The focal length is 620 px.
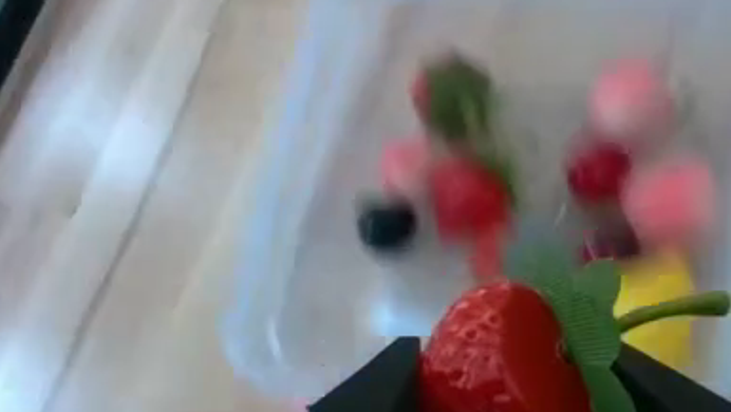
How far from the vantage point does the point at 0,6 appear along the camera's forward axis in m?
0.406

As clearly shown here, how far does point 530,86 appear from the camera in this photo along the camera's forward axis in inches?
10.82

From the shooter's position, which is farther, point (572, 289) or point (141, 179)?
point (141, 179)

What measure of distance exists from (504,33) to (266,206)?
141mm

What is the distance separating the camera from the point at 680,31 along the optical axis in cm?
25.4

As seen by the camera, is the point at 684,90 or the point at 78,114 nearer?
the point at 684,90

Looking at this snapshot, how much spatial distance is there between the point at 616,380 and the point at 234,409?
9.26 inches

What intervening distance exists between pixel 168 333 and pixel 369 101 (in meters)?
0.151

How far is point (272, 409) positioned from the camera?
27.9cm

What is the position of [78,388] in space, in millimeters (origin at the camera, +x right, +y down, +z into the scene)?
(-144, 93, 326)

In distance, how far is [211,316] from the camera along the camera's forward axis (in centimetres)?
30.7

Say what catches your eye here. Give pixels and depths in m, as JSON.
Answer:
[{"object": "strawberry", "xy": [506, 384], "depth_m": 0.083}]

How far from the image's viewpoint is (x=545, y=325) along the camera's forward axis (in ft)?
0.291

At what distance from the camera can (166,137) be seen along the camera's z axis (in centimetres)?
35.1

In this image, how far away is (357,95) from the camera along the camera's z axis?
0.310 m

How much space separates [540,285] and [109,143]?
32.2cm

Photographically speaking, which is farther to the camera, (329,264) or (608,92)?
(329,264)

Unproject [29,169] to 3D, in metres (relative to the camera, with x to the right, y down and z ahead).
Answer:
(-0.191, -0.019, 0.384)
